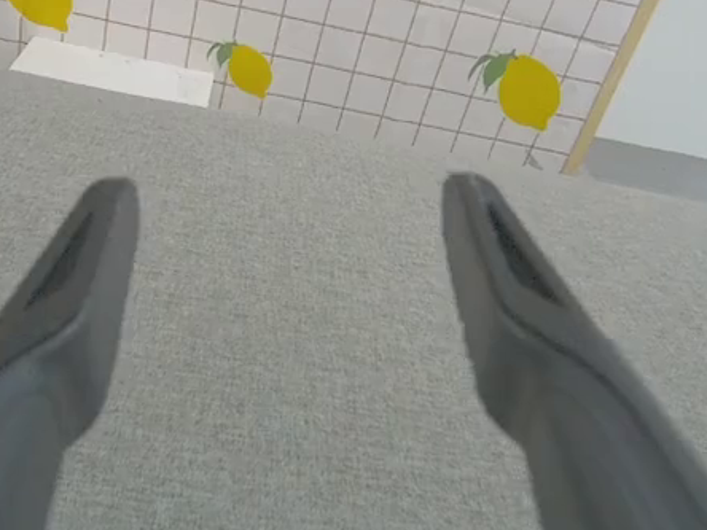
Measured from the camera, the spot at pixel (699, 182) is 122.2 cm away.
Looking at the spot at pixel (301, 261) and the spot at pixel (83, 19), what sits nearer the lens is the spot at pixel (301, 261).
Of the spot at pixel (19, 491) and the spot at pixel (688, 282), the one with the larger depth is the spot at pixel (688, 282).
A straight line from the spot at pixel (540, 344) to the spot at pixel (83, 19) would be 85.6 cm long.
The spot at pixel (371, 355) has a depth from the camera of 26.7 cm.
